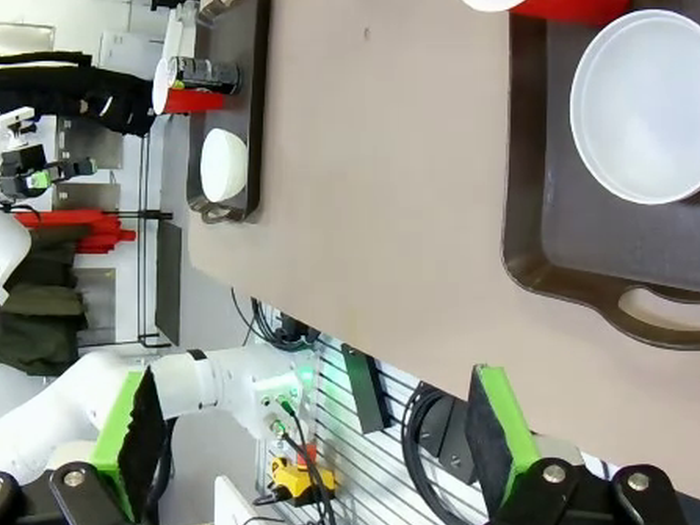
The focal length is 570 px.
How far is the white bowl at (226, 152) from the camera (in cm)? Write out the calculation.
Physical span ≈ 11.0 cm
Edge pixels: (223, 130), (223, 201)
Span in pixels = 201 - 130 = 71 px
Distance from the camera = focal length * physical span / span in pixels = 570 * 11.0 / 71 = 88.3 cm
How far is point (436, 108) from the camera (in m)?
0.522
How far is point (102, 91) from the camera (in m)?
3.275
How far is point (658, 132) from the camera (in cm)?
32.2
